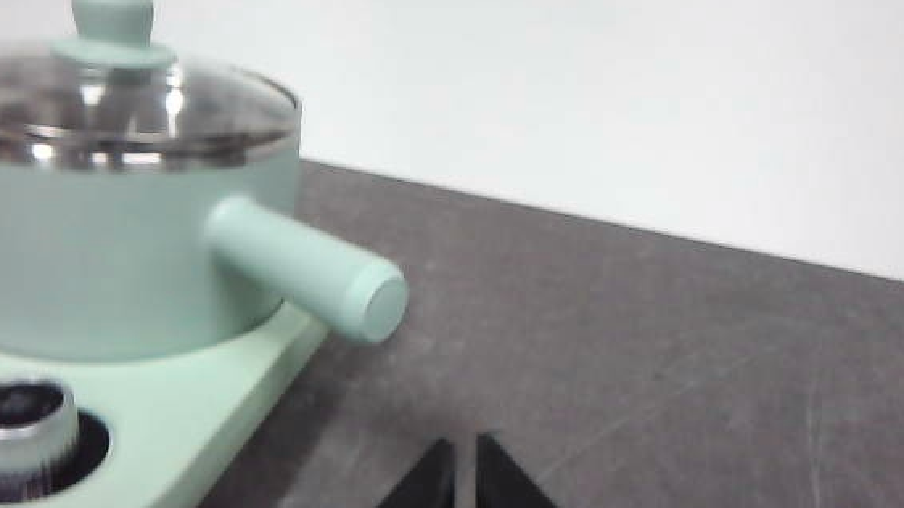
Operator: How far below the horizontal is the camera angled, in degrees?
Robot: Approximately 23 degrees
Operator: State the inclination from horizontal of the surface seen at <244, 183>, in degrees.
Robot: Approximately 82 degrees
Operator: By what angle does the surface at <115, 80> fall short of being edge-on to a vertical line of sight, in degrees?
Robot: Approximately 76 degrees
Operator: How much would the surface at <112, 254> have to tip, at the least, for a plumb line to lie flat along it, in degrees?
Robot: Approximately 0 degrees
